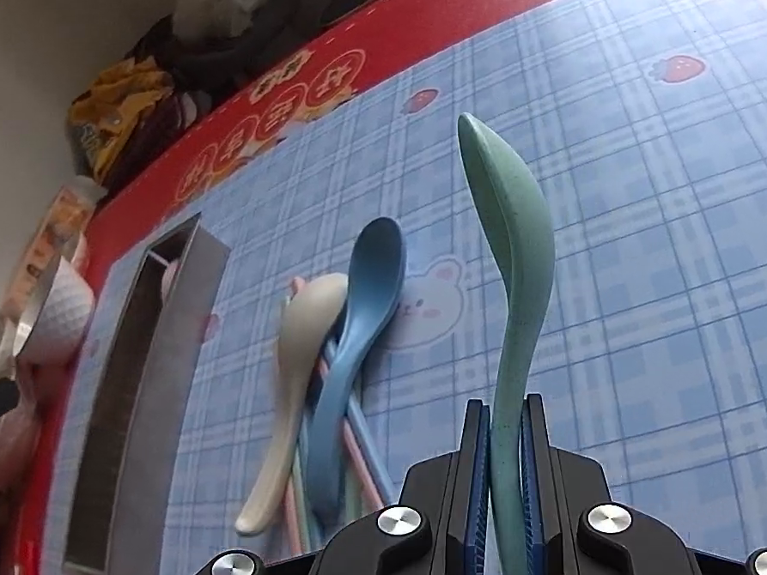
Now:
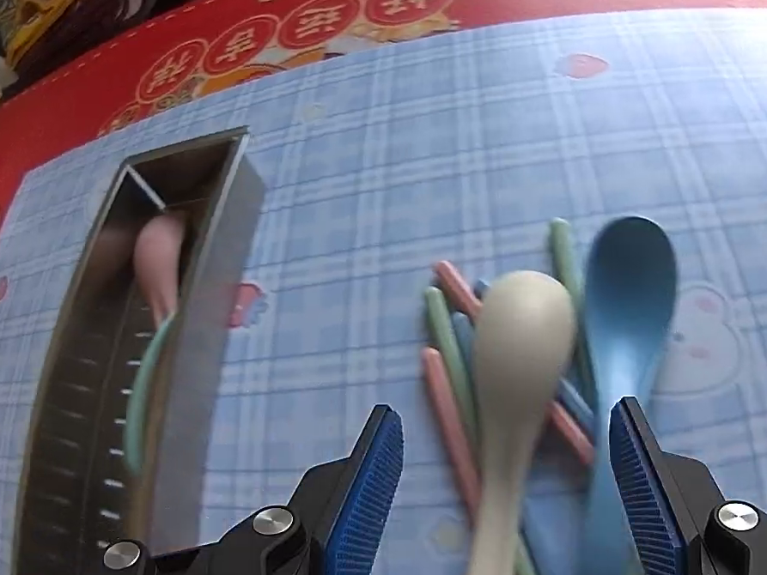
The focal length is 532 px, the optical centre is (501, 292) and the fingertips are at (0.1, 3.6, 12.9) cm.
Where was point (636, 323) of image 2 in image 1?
[374, 296]
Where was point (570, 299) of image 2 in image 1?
[348, 287]
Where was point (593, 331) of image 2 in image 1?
[349, 306]
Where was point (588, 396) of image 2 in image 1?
[337, 350]
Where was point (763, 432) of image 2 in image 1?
[465, 373]
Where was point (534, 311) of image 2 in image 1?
[313, 300]
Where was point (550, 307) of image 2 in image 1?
[324, 295]
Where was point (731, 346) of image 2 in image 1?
[457, 303]
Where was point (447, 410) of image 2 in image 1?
[275, 374]
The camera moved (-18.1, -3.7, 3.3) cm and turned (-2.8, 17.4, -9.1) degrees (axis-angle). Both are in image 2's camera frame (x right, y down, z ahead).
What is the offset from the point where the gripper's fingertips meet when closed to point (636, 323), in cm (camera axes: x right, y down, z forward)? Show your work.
Match in image 1: (374, 296)
Lens distortion: small
With the camera's turn undone = (374, 296) rotated by (2.8, -17.4, 9.1) degrees = (187, 232)
Shift in x = 187 − 636 = -449 px
Pixels from centre = 187 − 501 = -314 px
Depth = (focal length × move right − pixels from centre × move ahead) / shift = (532 × (-18.1) − (-314) × 3.3) / (-449) = (-9629.2 − (-1036.2)) / (-449) = -8593 / (-449) = 19.1 cm
Right of the camera = (x − centre x) × depth / focal length = (636 − 501) × 19.1 / 532 = 4.8 cm
Down from the camera = (y − centre y) × depth / focal length = (323 − 292) × 19.1 / 532 = 1.1 cm
Offset = (right, down, depth) − fingertips = (4.8, 1.1, 19.1) − (0.1, 3.6, 12.9) = (4.7, -2.5, 6.2) cm
Would the fingertips close on that exact spot? no
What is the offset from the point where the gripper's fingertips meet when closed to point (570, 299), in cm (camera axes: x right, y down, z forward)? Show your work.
Match in image 1: (348, 287)
Lens distortion: small
With the camera's turn undone = (348, 287) rotated by (2.8, -17.4, 9.1) degrees = (155, 216)
Shift in x = 155 − 570 = -415 px
Pixels from centre = 155 − 501 = -346 px
Depth = (focal length × move right − pixels from centre × move ahead) / shift = (532 × (-18.1) − (-346) × 3.3) / (-415) = (-9629.2 − (-1141.8)) / (-415) = -8487.4 / (-415) = 20.5 cm
Right of the camera = (x − centre x) × depth / focal length = (570 − 501) × 20.5 / 532 = 2.7 cm
Down from the camera = (y − centre y) × depth / focal length = (299 − 292) × 20.5 / 532 = 0.3 cm
Offset = (right, down, depth) − fingertips = (2.7, 0.3, 20.5) − (0.1, 3.6, 12.9) = (2.6, -3.3, 7.6) cm
Would the fingertips close on that exact spot? no
